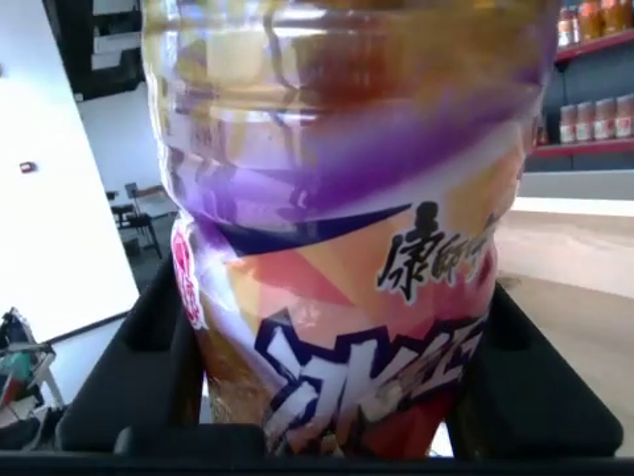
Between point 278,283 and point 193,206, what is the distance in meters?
0.018

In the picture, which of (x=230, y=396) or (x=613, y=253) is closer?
(x=230, y=396)

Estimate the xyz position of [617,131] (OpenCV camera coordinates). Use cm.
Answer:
(125.8, -44.8, 189.8)

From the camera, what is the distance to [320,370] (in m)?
0.070

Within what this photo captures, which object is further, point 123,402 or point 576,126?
point 576,126

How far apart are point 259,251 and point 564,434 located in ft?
0.177

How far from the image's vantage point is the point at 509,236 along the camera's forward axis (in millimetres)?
773

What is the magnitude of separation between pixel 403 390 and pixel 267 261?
1.38 inches

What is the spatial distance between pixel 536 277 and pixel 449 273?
2.507ft

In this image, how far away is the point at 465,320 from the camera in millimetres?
75

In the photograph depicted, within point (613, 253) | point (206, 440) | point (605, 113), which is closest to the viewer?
point (206, 440)

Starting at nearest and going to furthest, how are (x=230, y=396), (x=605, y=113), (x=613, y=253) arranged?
(x=230, y=396), (x=613, y=253), (x=605, y=113)

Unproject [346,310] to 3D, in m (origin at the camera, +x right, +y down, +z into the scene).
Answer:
(0.004, 0.011, 0.066)

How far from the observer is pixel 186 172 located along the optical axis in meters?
0.064

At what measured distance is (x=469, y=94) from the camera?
59 mm

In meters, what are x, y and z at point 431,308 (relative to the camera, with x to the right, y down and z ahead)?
(0.018, 0.011, 0.070)

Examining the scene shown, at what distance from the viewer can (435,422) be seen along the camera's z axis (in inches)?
3.44

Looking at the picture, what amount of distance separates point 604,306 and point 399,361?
25.07 inches

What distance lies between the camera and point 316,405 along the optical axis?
73mm

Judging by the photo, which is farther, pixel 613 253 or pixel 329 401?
pixel 613 253

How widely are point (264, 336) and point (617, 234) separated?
680 millimetres

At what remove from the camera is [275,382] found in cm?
7.3

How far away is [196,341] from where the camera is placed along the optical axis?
0.081 metres
